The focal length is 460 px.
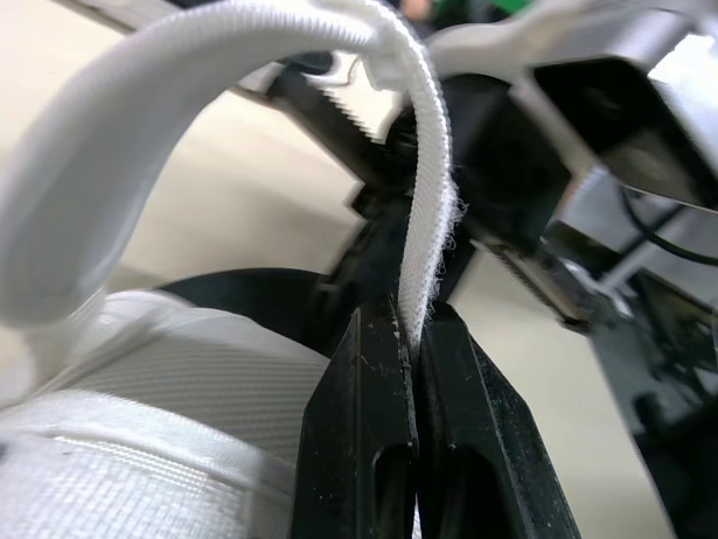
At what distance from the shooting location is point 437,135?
82mm

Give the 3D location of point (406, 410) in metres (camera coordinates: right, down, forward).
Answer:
(0.006, 0.019, 0.062)

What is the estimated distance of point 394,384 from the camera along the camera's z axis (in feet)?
0.212

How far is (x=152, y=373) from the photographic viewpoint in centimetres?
8.8

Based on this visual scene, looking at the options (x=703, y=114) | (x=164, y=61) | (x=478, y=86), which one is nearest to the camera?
(x=164, y=61)

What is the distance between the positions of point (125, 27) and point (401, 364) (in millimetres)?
285

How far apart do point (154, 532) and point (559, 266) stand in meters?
0.124

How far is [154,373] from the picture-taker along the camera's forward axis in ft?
0.289

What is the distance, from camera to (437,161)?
8.1 centimetres

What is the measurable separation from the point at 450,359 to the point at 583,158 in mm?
84

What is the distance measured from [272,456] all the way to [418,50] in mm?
70

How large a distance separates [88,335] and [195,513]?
0.046 m

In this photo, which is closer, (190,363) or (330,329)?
(190,363)

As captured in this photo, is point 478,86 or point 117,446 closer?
point 117,446

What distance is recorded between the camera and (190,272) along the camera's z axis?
0.158 metres

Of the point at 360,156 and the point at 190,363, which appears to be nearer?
the point at 190,363

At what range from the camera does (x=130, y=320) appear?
9.9 centimetres

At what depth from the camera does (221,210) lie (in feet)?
0.617

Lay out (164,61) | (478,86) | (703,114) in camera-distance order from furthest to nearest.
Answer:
(478,86) → (703,114) → (164,61)

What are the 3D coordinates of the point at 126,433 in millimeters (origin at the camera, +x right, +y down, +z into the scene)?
(-35, 25, 69)

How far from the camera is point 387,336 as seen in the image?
0.241 ft

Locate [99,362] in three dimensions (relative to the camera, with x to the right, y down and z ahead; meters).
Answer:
(-0.052, 0.019, 0.091)

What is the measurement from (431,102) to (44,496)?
0.085m
